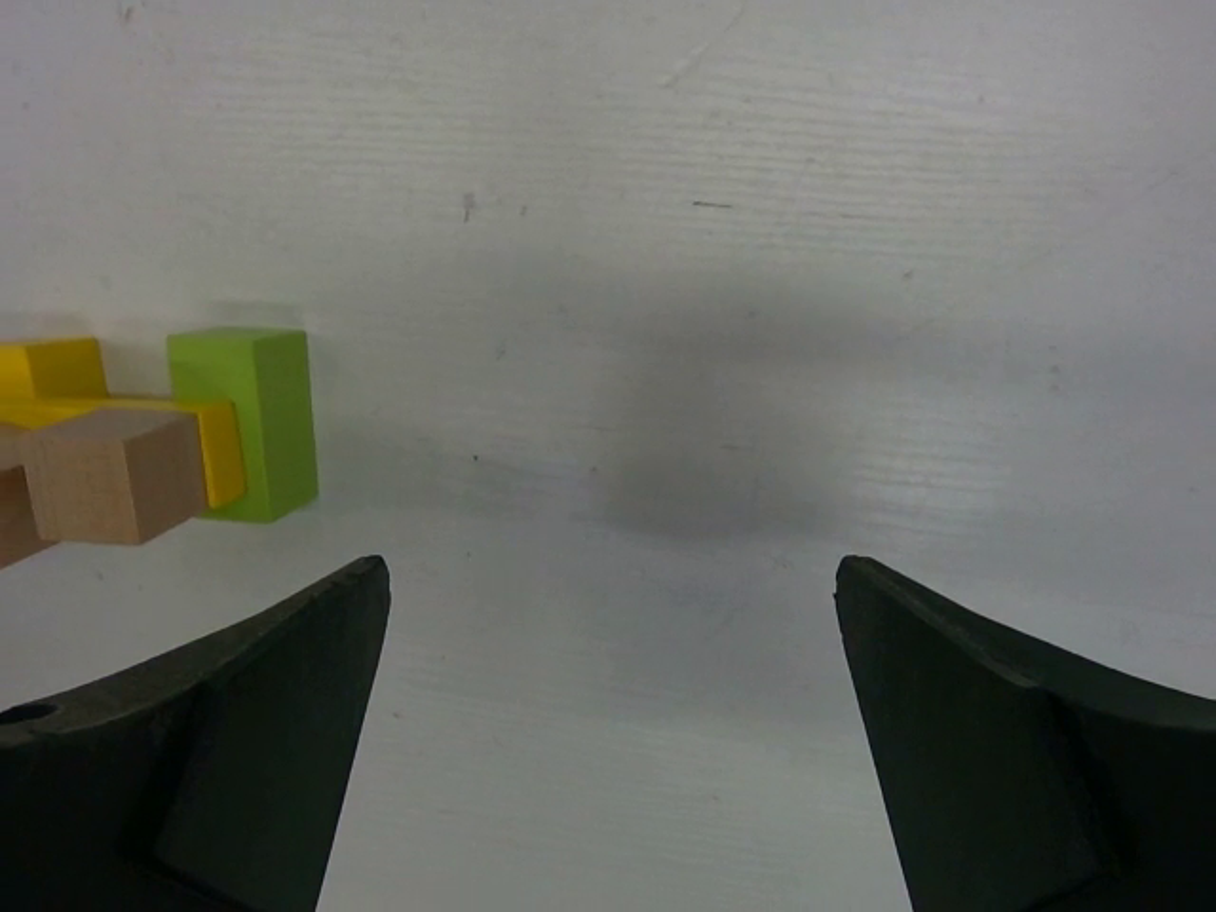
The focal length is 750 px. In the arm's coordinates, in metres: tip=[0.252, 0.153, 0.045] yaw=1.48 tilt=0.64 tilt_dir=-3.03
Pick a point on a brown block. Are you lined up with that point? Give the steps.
Brown block: at (116, 474)
Spot straight below the gripper: (649, 480)
Error right in the image ≈ -0.109 m
Error up in the image ≈ 0.014 m
Image right, in the arm's axes = (cos(yaw), sin(yaw)) = (cos(1.48), sin(1.48)) = (0.091, 0.996)
Image up, in the arm's axes = (-sin(yaw), cos(yaw)) = (-0.996, 0.091)
Move = error right × image right + error up × image up = -0.109 × (0.091, 0.996) + 0.014 × (-0.996, 0.091) = (-0.024, -0.107) m
Target = tip + move = (0.252, 0.153) + (-0.024, -0.107) = (0.228, 0.046) m
Distance to move = √((-0.024)² + (-0.107)²) = 0.110 m
Lined up (within 0.02 m)? 0.110 ≥ 0.02, so no
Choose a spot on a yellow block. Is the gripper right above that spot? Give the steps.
Yellow block: at (225, 432)
Spot straight below the gripper: (649, 480)
Error right in the image ≈ -0.103 m
Error up in the image ≈ 0.018 m
Image right, in the arm's axes = (cos(yaw), sin(yaw)) = (cos(1.48), sin(1.48)) = (0.091, 0.996)
Image up, in the arm's axes = (-sin(yaw), cos(yaw)) = (-0.996, 0.091)
Move = error right × image right + error up × image up = -0.103 × (0.091, 0.996) + 0.018 × (-0.996, 0.091) = (-0.027, -0.101) m
Target = tip + move = (0.252, 0.153) + (-0.027, -0.101) = (0.225, 0.052) m
Distance to move = √((-0.027)² + (-0.101)²) = 0.105 m
Lined up (within 0.02 m)? 0.105 ≥ 0.02, so no
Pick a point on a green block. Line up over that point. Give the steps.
Green block: at (255, 369)
Spot straight below the gripper: (649, 480)
Error right in the image ≈ -0.097 m
Error up in the image ≈ 0.032 m
Image right, in the arm's axes = (cos(yaw), sin(yaw)) = (cos(1.48), sin(1.48)) = (0.091, 0.996)
Image up, in the arm's axes = (-sin(yaw), cos(yaw)) = (-0.996, 0.091)
Move = error right × image right + error up × image up = -0.097 × (0.091, 0.996) + 0.032 × (-0.996, 0.091) = (-0.041, -0.094) m
Target = tip + move = (0.252, 0.153) + (-0.041, -0.094) = (0.211, 0.059) m
Distance to move = √((-0.041)² + (-0.094)²) = 0.103 m
Lined up before moving (within 0.02 m)? 0.103 ≥ 0.02, so no
